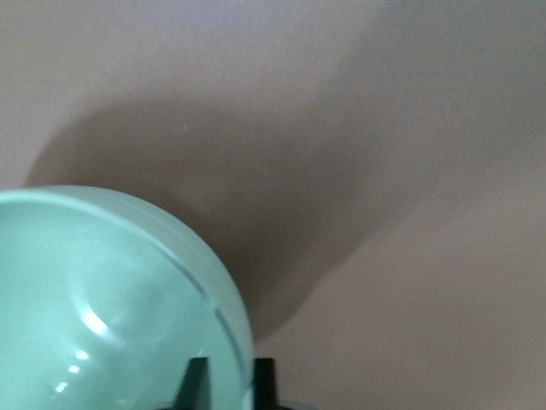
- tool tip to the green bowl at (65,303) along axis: 2.6 centimetres
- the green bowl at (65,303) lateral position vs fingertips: left: 7.2 centimetres
